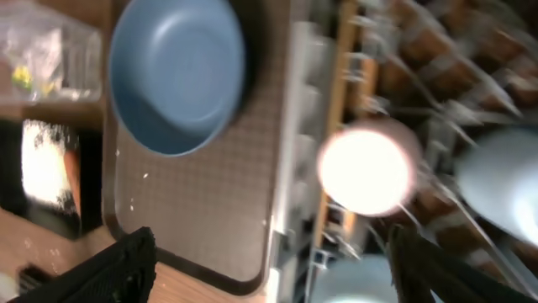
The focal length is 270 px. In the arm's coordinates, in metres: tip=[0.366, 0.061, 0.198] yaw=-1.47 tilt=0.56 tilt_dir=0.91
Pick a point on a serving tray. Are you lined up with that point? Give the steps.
Serving tray: pixel (202, 209)
Spot straight below the gripper: (328, 194)
Offset right in the picture ~ -0.192 m
Offset up in the picture ~ -0.061 m
Picture right, in the arm's axes = (cos(yaw), sin(yaw)) = (cos(-1.47), sin(-1.47)) = (0.101, -0.995)
Picture up, in the arm's axes = (-sin(yaw), cos(yaw)) = (0.995, 0.101)
Move = offset right * picture right + offset up * picture up = -0.192 * (0.101, -0.995) + (-0.061) * (0.995, 0.101) = (-0.080, 0.185) m
Target = tip + move = (0.366, 0.061) + (-0.080, 0.185) = (0.286, 0.246) m
Length of the move = sqrt((-0.080)**2 + 0.185**2) = 0.202 m
Lined up (within 0.02 m)? 0.202 >= 0.02, so no
